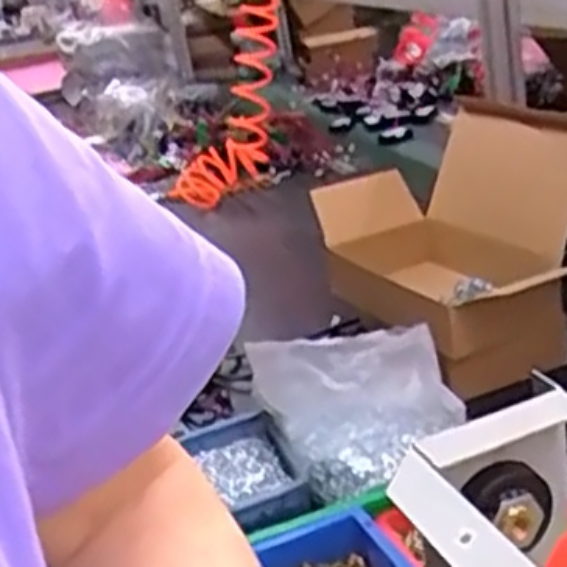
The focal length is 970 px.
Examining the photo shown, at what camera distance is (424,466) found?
39.6cm

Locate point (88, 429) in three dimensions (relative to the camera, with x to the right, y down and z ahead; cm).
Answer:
(-6.7, 5.0, 34.0)

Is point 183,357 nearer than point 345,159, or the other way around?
point 183,357

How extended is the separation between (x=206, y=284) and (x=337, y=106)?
2162 millimetres

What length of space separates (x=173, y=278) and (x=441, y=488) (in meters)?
0.137

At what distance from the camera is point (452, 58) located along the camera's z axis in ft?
8.402

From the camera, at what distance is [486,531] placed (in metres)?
0.354

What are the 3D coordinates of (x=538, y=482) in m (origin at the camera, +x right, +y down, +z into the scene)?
(0.116, 0.091, 0.434)

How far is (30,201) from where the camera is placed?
29.1 cm

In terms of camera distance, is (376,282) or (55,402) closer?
(55,402)

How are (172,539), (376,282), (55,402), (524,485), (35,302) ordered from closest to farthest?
(35,302) < (55,402) < (172,539) < (524,485) < (376,282)

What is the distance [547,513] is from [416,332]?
43.1 centimetres

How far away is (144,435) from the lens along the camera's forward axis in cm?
35.7

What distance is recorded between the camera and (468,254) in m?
1.180

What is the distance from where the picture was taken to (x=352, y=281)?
3.729 ft

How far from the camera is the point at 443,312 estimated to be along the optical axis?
3.251ft

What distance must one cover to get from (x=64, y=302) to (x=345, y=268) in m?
0.861

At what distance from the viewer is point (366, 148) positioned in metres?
2.093

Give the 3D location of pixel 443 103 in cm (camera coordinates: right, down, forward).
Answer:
(38.1, -43.0, 228.9)

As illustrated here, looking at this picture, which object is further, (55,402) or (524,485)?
(524,485)

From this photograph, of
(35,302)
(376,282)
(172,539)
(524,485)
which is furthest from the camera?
(376,282)

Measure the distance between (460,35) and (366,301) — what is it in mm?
1611

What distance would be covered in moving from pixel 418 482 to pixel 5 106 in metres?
0.211
